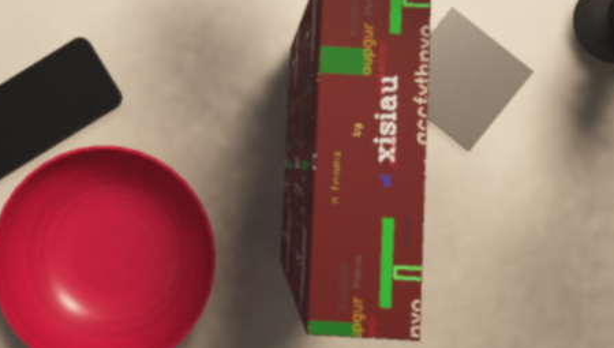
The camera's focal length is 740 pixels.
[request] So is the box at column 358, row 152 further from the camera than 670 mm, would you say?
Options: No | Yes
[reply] No
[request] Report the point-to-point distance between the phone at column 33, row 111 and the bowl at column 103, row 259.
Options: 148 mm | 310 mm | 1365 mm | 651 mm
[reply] 148 mm
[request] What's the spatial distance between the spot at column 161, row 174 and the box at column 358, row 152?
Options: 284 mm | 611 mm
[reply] 284 mm
